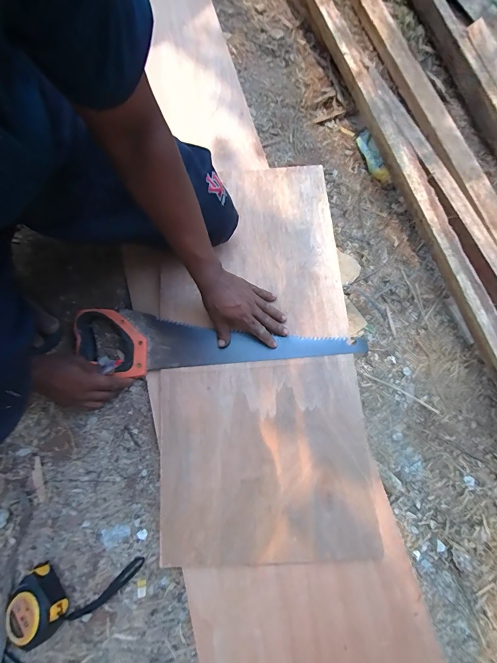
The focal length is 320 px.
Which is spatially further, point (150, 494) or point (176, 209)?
point (150, 494)

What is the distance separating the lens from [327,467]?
0.517 m

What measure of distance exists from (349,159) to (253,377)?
0.614m

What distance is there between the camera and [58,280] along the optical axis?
24.41 inches

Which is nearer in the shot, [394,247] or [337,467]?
[337,467]

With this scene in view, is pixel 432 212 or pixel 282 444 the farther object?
pixel 432 212

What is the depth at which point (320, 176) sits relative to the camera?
678mm

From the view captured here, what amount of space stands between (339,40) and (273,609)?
1.179 meters

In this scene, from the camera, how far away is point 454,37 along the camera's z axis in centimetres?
91.7

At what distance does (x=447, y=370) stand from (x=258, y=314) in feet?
1.345

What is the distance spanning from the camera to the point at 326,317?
0.591m

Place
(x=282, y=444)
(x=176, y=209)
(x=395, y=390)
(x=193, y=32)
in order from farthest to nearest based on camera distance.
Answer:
(x=193, y=32)
(x=395, y=390)
(x=282, y=444)
(x=176, y=209)

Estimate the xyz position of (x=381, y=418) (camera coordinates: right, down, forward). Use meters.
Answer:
(0.253, 0.165, 0.613)

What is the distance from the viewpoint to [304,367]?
563 mm

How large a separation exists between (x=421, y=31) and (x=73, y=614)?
1.609 metres

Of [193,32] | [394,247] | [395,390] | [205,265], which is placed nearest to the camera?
[205,265]

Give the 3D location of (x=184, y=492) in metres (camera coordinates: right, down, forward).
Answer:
(-0.102, 0.257, 0.509)

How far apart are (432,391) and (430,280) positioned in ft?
0.814

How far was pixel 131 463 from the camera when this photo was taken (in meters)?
0.540

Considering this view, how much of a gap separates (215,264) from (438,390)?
49.9cm

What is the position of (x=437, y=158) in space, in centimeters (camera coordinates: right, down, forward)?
(43.5, -39.7, 75.3)

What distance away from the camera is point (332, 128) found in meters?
0.839

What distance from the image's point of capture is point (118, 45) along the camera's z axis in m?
0.245
